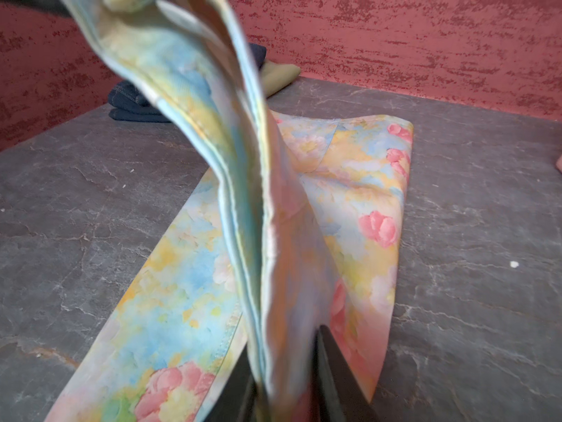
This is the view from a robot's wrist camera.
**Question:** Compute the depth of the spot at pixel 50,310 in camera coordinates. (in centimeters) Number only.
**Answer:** 20.4

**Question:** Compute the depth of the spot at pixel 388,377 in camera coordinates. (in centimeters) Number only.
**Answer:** 15.5

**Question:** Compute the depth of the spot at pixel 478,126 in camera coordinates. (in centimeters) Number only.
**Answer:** 33.1

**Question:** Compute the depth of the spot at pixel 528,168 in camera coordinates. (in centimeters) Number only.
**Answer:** 26.9

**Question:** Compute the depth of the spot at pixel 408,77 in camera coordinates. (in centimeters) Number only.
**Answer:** 41.9

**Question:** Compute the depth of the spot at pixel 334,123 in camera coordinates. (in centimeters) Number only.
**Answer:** 33.3

